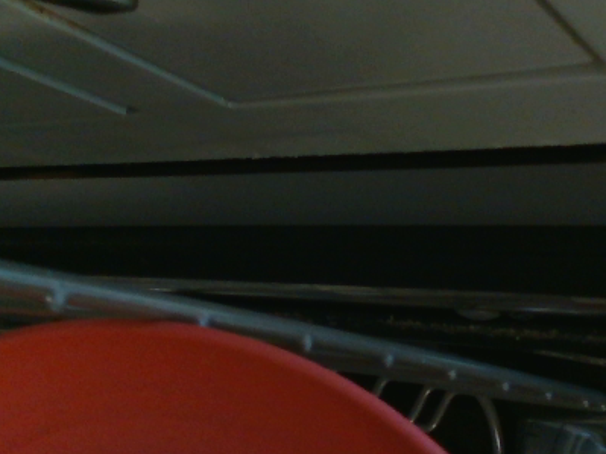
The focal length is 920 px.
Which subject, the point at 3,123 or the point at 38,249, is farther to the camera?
the point at 38,249

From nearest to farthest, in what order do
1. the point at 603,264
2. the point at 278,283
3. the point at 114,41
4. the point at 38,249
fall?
the point at 114,41, the point at 603,264, the point at 278,283, the point at 38,249

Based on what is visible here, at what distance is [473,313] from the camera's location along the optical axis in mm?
362

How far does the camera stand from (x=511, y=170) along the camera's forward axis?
35.2cm

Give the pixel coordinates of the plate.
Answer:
[146, 442]

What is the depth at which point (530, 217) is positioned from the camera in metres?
0.347

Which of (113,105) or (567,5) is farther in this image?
(113,105)

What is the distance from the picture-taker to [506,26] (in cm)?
21.0

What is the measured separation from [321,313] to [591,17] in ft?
0.750

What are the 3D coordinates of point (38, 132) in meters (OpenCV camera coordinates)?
(-0.106, -0.038, 0.371)

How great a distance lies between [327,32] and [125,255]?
0.251 m

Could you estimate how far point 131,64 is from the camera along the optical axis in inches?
10.65

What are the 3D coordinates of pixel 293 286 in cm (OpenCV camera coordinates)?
(-0.4, 2.5, 39.2)

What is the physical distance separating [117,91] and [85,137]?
72 mm

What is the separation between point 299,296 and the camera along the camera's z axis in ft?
1.304

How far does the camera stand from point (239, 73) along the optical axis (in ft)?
0.873

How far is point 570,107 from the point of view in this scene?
0.258m

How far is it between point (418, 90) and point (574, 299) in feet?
0.357
